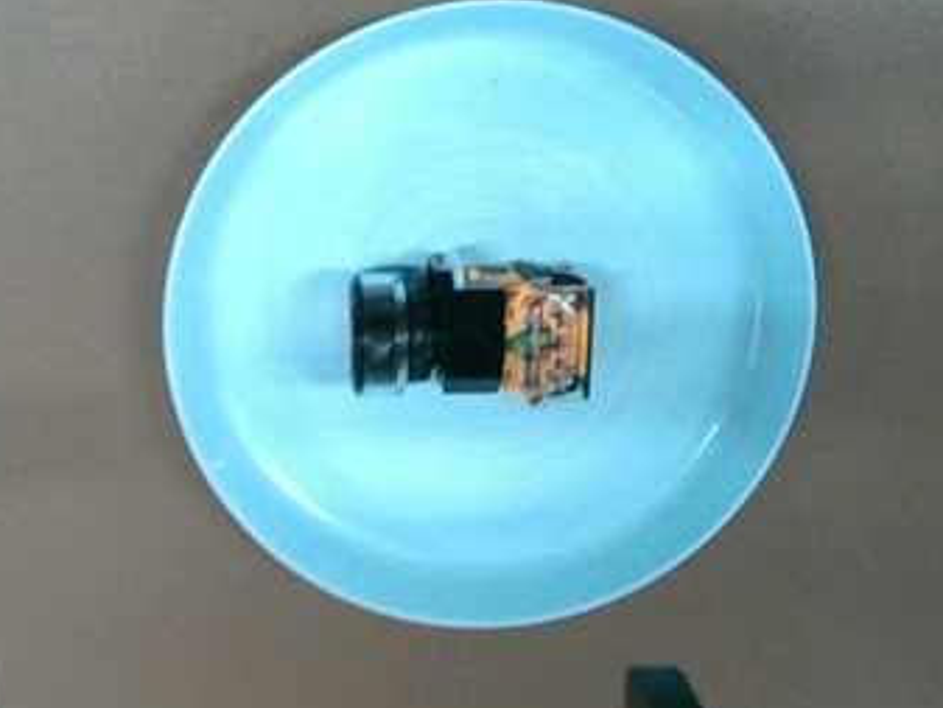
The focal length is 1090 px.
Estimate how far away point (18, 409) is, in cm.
33.4
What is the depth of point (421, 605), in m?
0.336
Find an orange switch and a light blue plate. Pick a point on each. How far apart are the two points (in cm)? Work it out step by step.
Orange switch: pixel (482, 334), depth ≈ 29.6 cm
Light blue plate: pixel (312, 191), depth ≈ 31.2 cm
Difference in the image plane ≈ 6.2 cm
Depth difference = 31.2 - 29.6 = 1.6 cm
Distance = sqrt(difference in the image plane^2 + depth difference^2) = sqrt(6.2^2 + 1.6^2) = 6.4 cm
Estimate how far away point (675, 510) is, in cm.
33.3
